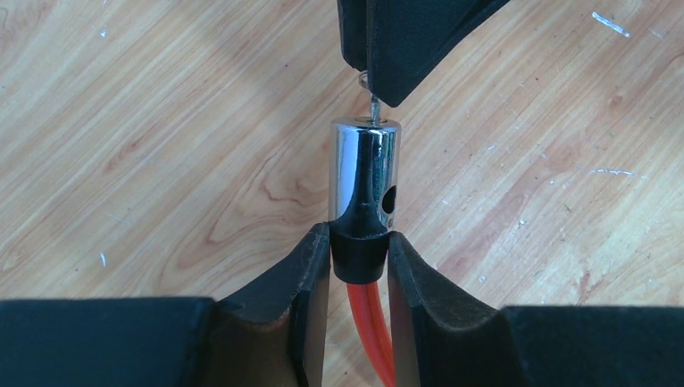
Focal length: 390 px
Question: Is the camera more than 10 centimetres away from the point at column 667, row 71?
A: Yes
B: No
Answer: A

Question: Need the closer of the point at column 479, row 15 and the point at column 224, row 45 to the camera.
A: the point at column 479, row 15
B: the point at column 224, row 45
Answer: A

Question: Estimate how far from the lens the point at column 380, row 204 is.
A: 13.2 centimetres
B: 8.4 centimetres
C: 20.7 centimetres
Answer: A

Question: Checking: how far is the point at column 223, row 159 from my camera right now?
A: 21.7 centimetres
B: 58.2 centimetres
C: 35.6 centimetres
D: 13.3 centimetres
Answer: A

Question: how far between the point at column 479, row 15 and the point at column 224, row 45
A: 55.0 centimetres
B: 29.8 centimetres
C: 16.1 centimetres
Answer: C

Question: Report the depth value at the point at column 339, row 56.
A: 55.3 centimetres
B: 35.0 centimetres
C: 87.5 centimetres
D: 22.1 centimetres
Answer: D

Question: Work out how far the point at column 454, row 205 is from the camera's viewpoint.
A: 33.1 centimetres
B: 21.5 centimetres
C: 14.0 centimetres
Answer: B

Question: Any idea how far the point at column 339, row 56 is from the point at column 380, row 204?
A: 12.3 centimetres
B: 46.0 centimetres
C: 23.8 centimetres
D: 6.3 centimetres
Answer: A

